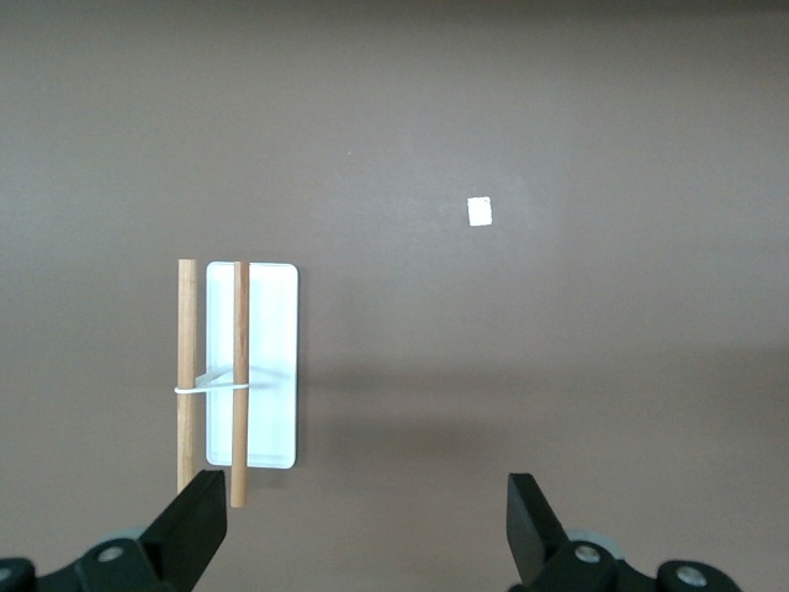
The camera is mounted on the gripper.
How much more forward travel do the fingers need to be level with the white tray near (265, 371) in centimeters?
About 38.8 cm
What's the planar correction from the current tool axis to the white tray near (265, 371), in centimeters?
Left: 14.5 cm / down: 5.4 cm
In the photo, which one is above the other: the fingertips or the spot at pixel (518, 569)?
The fingertips
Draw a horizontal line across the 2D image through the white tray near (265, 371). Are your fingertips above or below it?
Below
